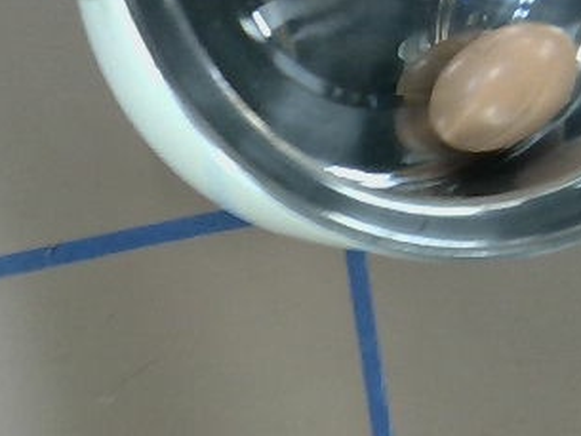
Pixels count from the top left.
> Does the egg at x=513, y=77 have a width larger than 0.033 meters?
yep
> How far is the egg at x=513, y=77 from where the picture was taken?
~0.327 meters
